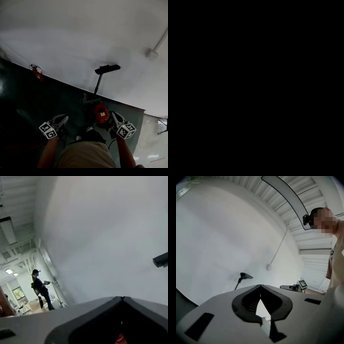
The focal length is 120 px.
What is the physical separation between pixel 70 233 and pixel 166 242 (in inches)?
43.24

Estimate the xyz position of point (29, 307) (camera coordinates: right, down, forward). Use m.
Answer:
(-2.365, 2.006, 5.318)

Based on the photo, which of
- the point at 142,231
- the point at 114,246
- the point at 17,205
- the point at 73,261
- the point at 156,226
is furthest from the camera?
the point at 17,205

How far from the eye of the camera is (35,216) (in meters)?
2.698

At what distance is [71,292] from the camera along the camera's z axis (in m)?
2.620

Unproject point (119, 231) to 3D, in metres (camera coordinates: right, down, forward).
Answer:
(0.227, -0.185, 0.753)

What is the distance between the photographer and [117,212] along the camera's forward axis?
2.287 feet

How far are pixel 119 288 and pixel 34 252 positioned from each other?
384.1cm

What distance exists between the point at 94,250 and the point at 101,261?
0.119m

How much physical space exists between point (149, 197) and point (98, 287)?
114.6 cm

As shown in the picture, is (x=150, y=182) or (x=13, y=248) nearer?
(x=150, y=182)

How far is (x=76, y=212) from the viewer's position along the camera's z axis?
3.682 ft

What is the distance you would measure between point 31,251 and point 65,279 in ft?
7.679

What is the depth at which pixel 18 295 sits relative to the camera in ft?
18.254

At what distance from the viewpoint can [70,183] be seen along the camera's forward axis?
1010 millimetres

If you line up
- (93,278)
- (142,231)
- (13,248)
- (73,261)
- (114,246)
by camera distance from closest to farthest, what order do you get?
(142,231) → (114,246) → (93,278) → (73,261) → (13,248)

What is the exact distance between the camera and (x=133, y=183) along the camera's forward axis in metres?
0.511

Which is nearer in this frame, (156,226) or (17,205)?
(156,226)

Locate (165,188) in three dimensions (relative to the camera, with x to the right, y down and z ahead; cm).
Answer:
(34.0, -31.0, 38.6)

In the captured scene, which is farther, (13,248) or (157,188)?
(13,248)

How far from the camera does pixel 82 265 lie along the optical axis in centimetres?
151.6

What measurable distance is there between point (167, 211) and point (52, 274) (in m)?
3.350

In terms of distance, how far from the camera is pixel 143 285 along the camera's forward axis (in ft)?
2.604
